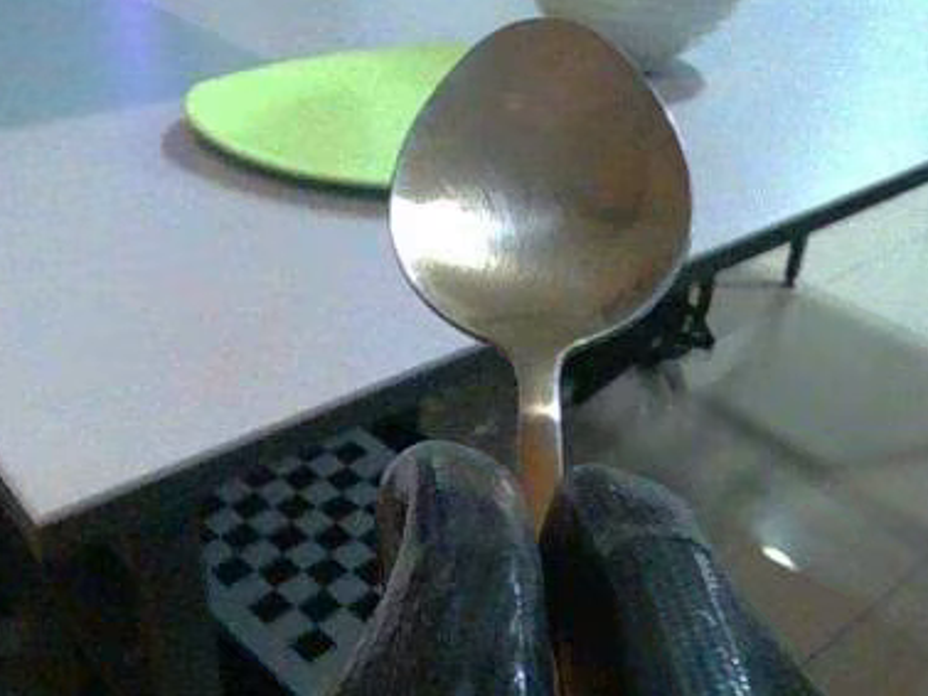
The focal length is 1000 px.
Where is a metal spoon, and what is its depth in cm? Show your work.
Position in the image: (540, 193)
Endpoints: (443, 318), (689, 189)
Span in the image = sqrt((689 - 443)**2 + (318 - 189)**2) = 278 px
Actual span ~ 3.9 cm
Distance from the camera = focal length * actual span / span in the image = 1000 * 3.9 / 278 = 14.0 cm
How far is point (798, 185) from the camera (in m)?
0.551
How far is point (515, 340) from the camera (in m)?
0.131
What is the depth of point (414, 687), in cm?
6.4
